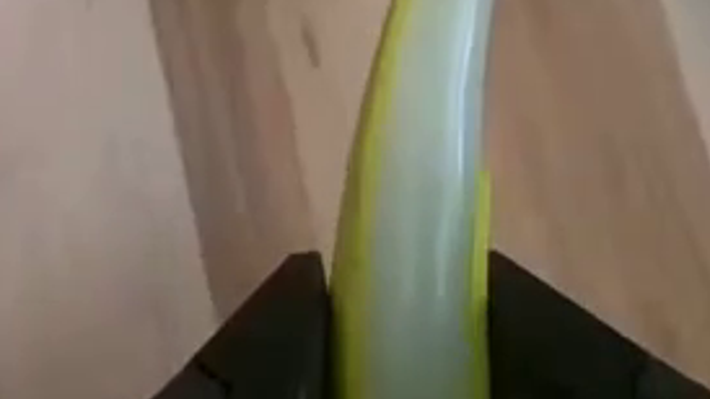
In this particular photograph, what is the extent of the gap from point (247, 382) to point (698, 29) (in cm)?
11.5

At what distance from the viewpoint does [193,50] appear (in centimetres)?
13.0

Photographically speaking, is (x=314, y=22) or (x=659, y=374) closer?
(x=659, y=374)

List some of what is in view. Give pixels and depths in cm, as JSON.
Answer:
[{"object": "yellow-green dish brush", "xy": [418, 193], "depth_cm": 9.1}]

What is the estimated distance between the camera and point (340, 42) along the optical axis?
13.5cm

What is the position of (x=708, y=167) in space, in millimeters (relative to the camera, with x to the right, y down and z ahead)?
(61, -6, 146)

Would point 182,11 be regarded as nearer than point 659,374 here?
No

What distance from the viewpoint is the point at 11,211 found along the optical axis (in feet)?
0.40

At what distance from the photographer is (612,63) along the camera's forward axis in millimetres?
145

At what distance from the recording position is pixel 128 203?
0.408 feet

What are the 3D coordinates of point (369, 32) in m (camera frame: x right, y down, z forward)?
(0.002, -0.028, 0.136)

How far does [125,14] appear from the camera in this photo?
5.04 inches

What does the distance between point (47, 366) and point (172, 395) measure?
58 mm

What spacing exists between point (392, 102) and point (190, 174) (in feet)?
0.15

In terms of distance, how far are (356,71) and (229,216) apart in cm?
3.1

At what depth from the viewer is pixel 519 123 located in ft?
0.46

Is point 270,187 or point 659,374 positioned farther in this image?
point 270,187

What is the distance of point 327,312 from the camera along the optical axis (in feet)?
0.29
